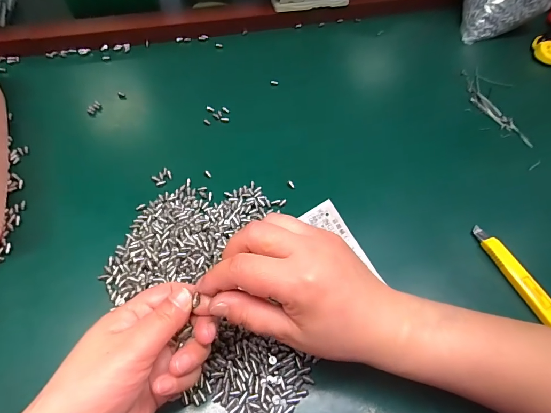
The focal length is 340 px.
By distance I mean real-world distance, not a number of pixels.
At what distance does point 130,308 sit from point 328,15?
1.798 feet

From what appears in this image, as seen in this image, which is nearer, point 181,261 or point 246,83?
point 181,261

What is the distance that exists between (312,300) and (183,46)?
473 mm

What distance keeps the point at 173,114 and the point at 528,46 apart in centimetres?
57.5

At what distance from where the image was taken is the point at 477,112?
464 millimetres

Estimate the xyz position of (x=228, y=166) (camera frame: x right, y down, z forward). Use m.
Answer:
(-0.055, -0.046, 0.392)

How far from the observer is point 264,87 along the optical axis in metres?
0.472

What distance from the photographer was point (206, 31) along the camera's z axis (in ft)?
1.731

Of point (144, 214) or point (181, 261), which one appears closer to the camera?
point (181, 261)

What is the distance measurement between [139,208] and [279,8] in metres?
0.396

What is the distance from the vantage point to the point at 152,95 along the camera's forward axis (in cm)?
45.4

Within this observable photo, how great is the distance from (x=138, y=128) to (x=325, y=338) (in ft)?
1.128

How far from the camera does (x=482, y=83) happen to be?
493 mm

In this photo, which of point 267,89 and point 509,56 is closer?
point 267,89

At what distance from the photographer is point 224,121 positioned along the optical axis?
1.410ft

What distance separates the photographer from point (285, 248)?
20.6cm

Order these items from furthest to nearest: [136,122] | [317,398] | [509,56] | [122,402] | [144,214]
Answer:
[509,56] → [136,122] → [144,214] → [317,398] → [122,402]

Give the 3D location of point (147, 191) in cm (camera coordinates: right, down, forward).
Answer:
(-13.7, -1.6, 36.3)

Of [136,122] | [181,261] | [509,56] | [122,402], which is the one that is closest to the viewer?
[122,402]

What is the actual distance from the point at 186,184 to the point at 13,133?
0.223m

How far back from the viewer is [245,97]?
45.5cm

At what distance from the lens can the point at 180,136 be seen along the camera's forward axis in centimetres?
41.5

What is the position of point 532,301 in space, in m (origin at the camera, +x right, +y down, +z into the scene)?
(0.231, 0.085, 0.303)
